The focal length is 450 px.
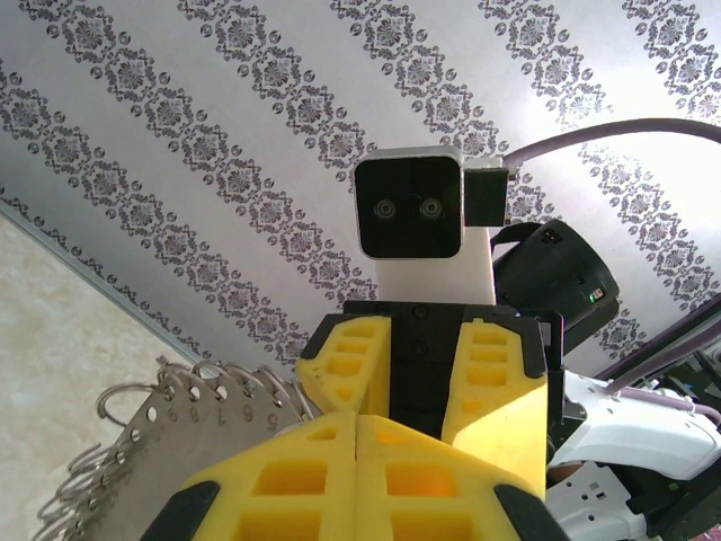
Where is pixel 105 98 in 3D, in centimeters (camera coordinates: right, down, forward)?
(-31.1, -22.0, 55.1)

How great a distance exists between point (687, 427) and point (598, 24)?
1.568 ft

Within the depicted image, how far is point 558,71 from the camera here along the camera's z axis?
0.566m

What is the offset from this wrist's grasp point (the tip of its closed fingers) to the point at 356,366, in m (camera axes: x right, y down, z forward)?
(0.000, -0.006, 0.043)

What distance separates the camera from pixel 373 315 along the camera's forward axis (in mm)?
179

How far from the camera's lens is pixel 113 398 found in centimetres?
45.9

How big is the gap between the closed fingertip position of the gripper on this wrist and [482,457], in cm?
3.4

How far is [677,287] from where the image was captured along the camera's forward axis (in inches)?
27.77

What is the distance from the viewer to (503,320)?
15.6 centimetres

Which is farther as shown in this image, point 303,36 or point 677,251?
point 677,251

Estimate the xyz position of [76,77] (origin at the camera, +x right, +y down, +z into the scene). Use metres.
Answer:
(-0.341, -0.242, 0.539)

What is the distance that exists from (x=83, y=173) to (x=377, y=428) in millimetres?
639

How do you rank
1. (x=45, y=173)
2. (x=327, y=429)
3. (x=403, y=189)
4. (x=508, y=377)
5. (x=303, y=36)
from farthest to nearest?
1. (x=45, y=173)
2. (x=303, y=36)
3. (x=403, y=189)
4. (x=508, y=377)
5. (x=327, y=429)

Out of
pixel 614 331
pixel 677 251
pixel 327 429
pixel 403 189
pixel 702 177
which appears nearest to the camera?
pixel 327 429

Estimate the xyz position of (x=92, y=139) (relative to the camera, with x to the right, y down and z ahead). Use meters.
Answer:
(-0.336, -0.175, 0.568)

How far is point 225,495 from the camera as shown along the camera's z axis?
2.42 inches

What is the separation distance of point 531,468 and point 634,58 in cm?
64.1

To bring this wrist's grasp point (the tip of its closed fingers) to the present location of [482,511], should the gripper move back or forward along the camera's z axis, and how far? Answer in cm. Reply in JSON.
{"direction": "back", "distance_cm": 3.5}

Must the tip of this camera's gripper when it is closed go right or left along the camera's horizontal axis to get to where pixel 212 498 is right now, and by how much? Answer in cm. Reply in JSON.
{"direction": "left", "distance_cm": 2.0}

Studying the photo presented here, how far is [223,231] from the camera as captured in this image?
62.5cm

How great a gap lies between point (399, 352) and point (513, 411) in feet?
0.247

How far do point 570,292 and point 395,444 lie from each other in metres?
0.190

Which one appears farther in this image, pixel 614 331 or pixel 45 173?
pixel 614 331

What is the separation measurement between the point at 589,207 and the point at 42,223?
2.545 feet

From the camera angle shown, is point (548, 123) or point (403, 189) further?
point (548, 123)

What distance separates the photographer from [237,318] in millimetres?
679

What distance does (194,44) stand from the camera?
0.533m
